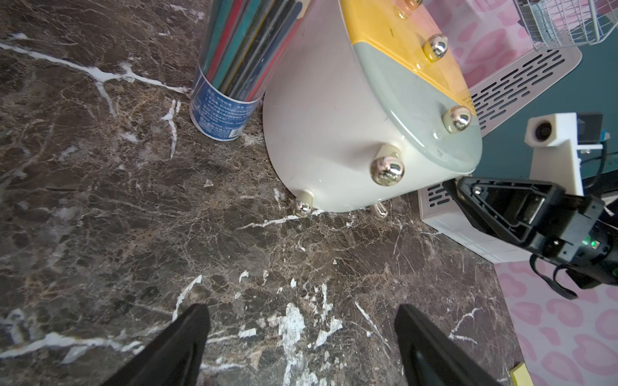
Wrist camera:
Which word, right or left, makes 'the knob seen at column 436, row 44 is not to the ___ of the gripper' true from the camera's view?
Left
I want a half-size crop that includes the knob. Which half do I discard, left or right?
Left
